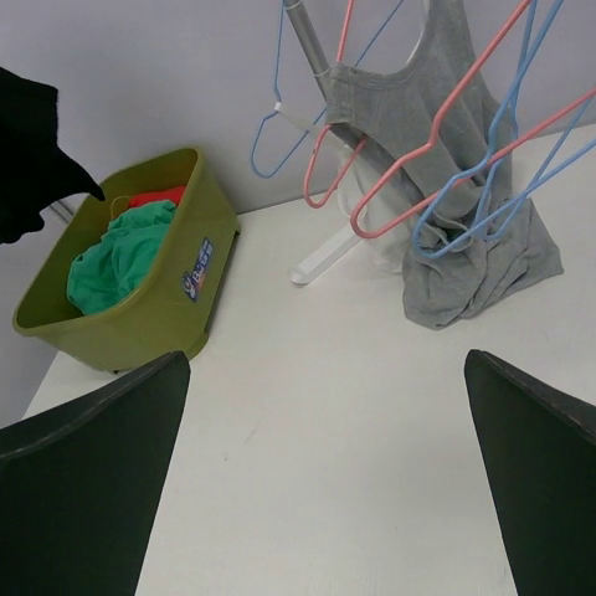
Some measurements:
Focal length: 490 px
[request] In image terms, is the grey garment near (390, 108) left of the end effector?
[reply] No.
[request] Please report the distance between the lens and the grey garment near (390, 108).
[reply] 457 mm.
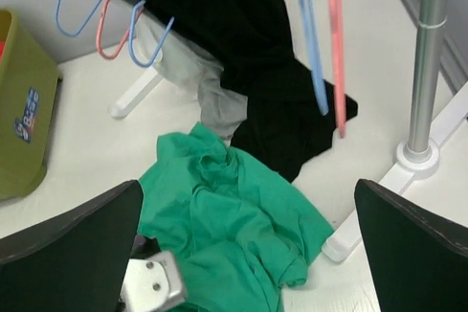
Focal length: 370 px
[request] In image terms, is the dark cloth near (224, 1) left of the end effector?
[reply] Yes.
[request] Please report the distance between the lens and the dark cloth near (224, 1).
[reply] 473 mm.
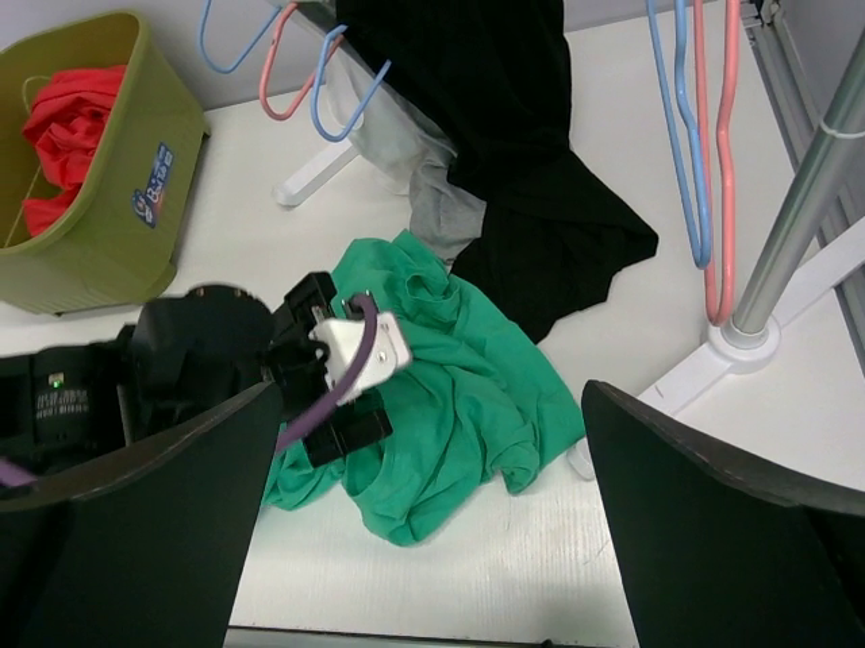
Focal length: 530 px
[request] In image terms, is the dark cloth near (481, 64) left of the end effector?
[reply] No.
[request] Please report the distance between the lens and the dark cloth near (481, 64).
[reply] 418 mm.
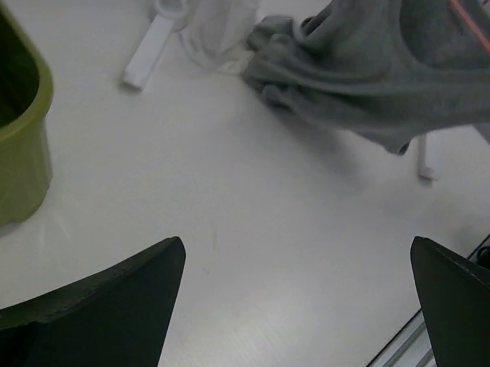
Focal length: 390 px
[request] In image terms, is the grey garment near (388, 66) left of the end effector?
[reply] No.
[request] Please report the distance between the lens and the grey garment near (388, 66).
[reply] 476 mm.
